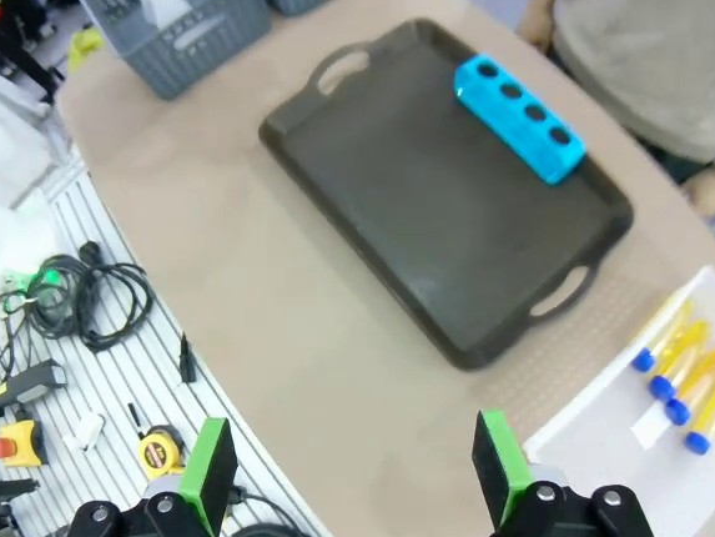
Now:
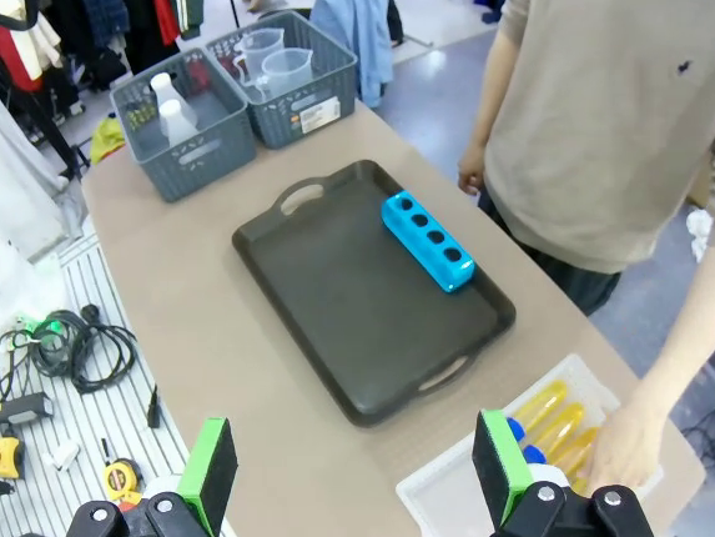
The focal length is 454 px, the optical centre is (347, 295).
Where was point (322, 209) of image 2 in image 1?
[371, 84]
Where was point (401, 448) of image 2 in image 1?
[515, 390]
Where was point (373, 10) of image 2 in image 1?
out of view
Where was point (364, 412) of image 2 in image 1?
[467, 349]
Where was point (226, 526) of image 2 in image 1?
[296, 497]
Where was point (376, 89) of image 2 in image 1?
out of view
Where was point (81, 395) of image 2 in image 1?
[96, 354]
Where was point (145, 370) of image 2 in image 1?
[167, 312]
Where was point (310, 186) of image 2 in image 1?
[351, 55]
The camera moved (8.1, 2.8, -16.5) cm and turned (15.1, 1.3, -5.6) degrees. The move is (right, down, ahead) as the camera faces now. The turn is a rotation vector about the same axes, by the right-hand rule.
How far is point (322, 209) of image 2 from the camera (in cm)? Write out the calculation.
Same point in image 1: (371, 84)
Lens distortion: too large to triangulate
Depth ≈ 76.5 cm
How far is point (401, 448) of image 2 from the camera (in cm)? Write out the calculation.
Same point in image 1: (515, 390)
Lens distortion: too large to triangulate
Depth ≈ 57.6 cm
